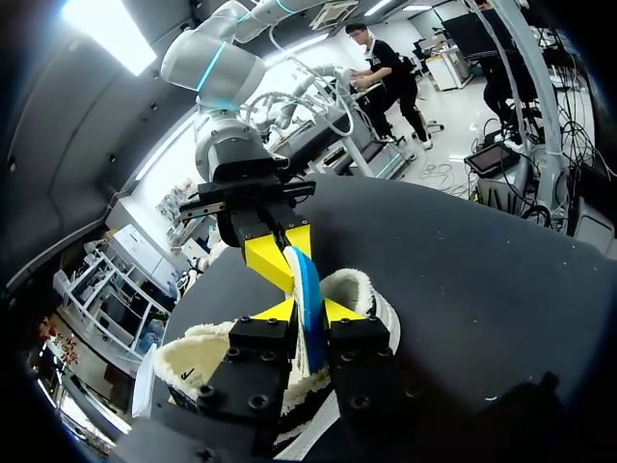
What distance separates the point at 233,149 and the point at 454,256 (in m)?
0.232

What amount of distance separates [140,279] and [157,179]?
7.375 feet

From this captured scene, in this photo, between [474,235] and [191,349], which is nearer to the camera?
[191,349]

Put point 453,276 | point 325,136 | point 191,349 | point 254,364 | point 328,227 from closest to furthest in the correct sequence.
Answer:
point 254,364 < point 191,349 < point 453,276 < point 328,227 < point 325,136

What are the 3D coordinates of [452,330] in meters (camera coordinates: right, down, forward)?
(0.096, 0.070, 0.100)

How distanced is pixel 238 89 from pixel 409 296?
1.110 ft

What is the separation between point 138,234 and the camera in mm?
3218

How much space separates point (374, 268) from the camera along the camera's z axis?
0.625 ft

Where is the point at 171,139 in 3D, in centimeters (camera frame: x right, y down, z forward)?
(-309.8, -194.2, 345.5)

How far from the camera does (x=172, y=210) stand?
3866 millimetres

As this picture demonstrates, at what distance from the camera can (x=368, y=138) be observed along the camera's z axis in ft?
5.535

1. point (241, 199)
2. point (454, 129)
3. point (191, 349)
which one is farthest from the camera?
point (454, 129)

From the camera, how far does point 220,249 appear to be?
1268mm

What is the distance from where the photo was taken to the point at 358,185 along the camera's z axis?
33.4 centimetres

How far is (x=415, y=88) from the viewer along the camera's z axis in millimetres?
1469

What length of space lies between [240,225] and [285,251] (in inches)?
1.71

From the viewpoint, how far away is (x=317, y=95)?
1647 millimetres

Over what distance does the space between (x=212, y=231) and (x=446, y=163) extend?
194.4 centimetres

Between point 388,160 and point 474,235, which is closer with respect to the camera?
point 474,235

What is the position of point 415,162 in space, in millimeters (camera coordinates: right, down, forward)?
(981, -596, 1650)

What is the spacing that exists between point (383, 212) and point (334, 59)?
17.270ft

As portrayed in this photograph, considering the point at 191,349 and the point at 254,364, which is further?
the point at 191,349

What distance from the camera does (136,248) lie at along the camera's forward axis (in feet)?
9.823
